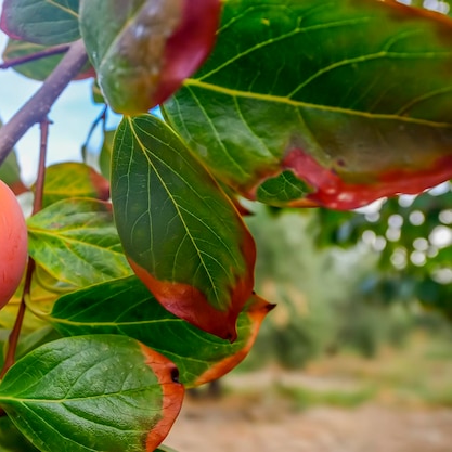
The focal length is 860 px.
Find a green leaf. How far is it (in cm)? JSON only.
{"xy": [180, 228], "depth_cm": 36.8}
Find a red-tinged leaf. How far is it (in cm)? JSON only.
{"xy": [157, 326], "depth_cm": 40.5}
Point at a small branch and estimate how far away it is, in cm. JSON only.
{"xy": [30, 262], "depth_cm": 44.3}
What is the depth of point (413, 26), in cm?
30.5
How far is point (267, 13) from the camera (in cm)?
32.2
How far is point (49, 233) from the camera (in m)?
0.433
